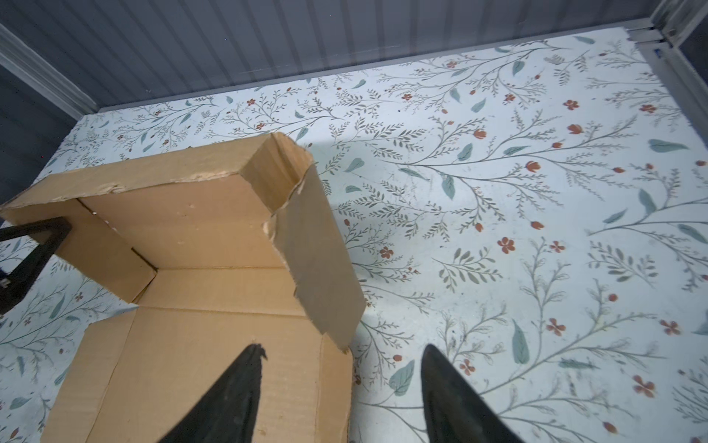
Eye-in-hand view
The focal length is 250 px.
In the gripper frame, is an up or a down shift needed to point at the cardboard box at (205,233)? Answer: Down.
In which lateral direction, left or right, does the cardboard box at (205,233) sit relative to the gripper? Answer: Left.
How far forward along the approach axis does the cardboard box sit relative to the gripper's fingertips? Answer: 17.4 centimetres.
